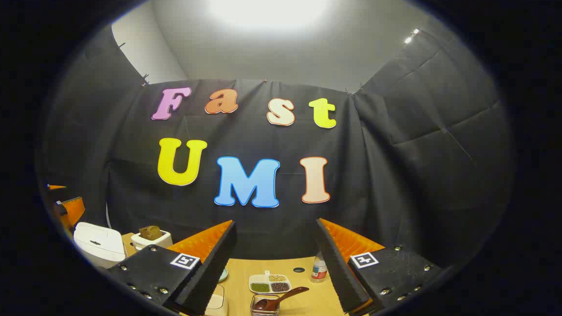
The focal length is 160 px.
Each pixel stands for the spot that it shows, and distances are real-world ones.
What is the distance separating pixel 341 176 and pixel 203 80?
1.343 m

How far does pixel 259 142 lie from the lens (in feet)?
3.081

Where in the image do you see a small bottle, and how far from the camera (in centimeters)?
(319,270), 43.9 centimeters

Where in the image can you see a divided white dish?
(270, 284)

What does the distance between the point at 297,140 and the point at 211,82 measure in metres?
0.880

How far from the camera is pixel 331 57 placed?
5.357 feet

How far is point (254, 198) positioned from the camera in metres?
0.830

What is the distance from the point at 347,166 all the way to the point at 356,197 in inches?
9.26

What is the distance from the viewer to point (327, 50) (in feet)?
5.046

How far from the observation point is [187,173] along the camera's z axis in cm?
79.4

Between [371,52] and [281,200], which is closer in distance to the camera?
[281,200]

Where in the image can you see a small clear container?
(264,308)

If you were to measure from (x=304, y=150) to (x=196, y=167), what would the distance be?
672 millimetres

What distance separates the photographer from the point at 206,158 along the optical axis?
2.808 ft

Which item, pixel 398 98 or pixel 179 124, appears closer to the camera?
pixel 398 98

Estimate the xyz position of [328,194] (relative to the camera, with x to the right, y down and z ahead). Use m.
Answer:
(0.293, 0.249, 0.898)

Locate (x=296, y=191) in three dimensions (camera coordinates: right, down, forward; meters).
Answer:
(0.092, 0.216, 0.878)

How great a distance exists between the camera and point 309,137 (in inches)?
39.65

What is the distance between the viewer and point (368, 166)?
0.863 metres
